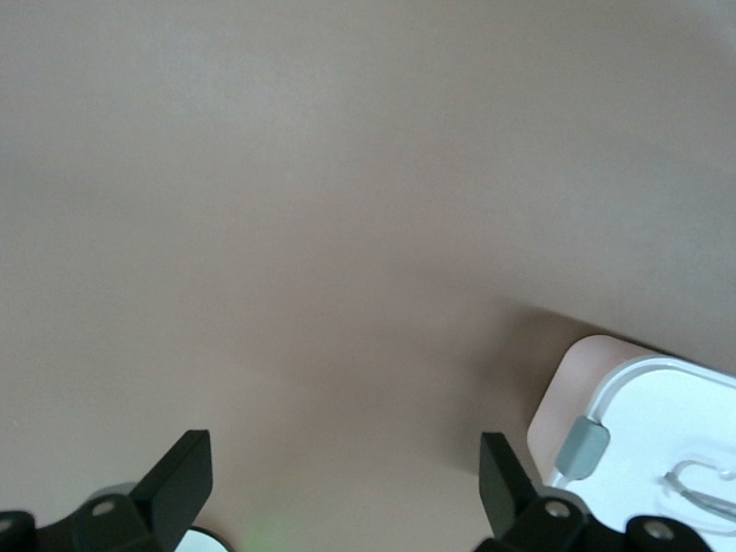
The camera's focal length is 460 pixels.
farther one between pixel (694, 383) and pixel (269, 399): Pixel (269, 399).
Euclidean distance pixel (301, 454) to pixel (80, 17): 24 in.
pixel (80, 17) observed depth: 20 in.
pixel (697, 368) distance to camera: 18 in.
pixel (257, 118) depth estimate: 21 in.
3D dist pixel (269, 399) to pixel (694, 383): 19 in.
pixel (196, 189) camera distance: 22 in.
